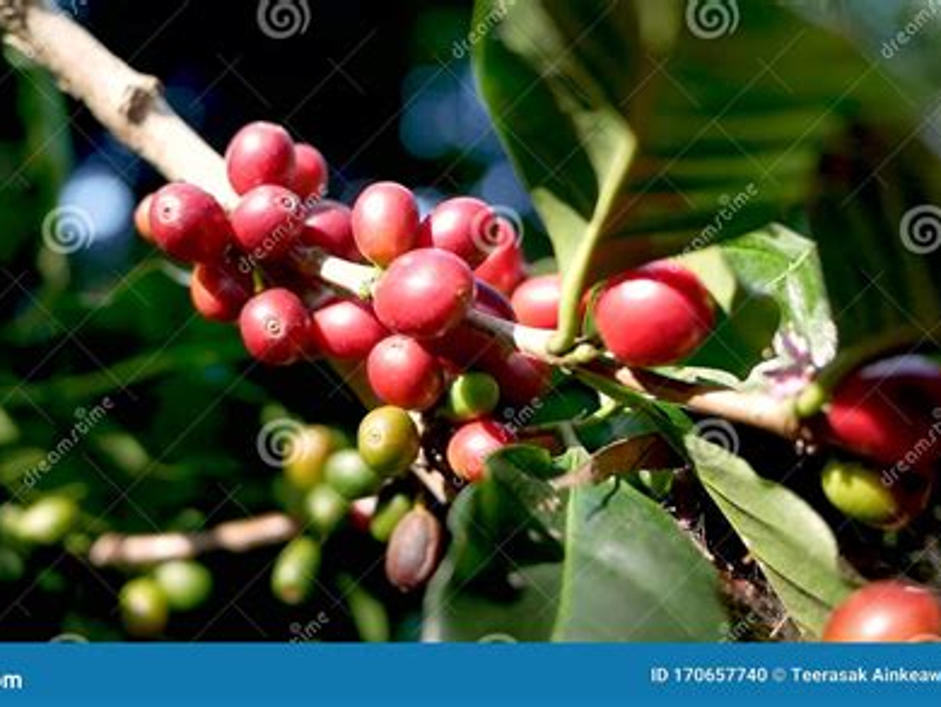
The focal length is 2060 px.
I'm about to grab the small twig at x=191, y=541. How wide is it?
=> Looks like 0.2 in.
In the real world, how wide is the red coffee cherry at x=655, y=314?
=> I'd say 0.5 in.
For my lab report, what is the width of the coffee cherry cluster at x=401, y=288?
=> I'd put it at 1.8 in.
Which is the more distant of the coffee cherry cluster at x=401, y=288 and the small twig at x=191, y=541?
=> The farther one is the small twig.
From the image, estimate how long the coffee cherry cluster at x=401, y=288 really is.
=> It comes to about 3.6 in.
